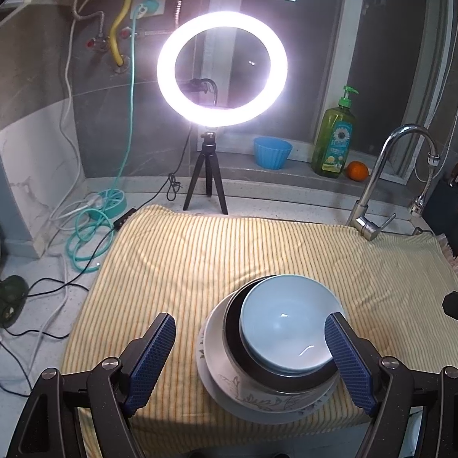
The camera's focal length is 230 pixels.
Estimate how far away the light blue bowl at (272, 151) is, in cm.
62.0
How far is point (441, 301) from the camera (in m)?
0.413
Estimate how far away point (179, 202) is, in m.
0.609
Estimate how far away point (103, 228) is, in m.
0.495
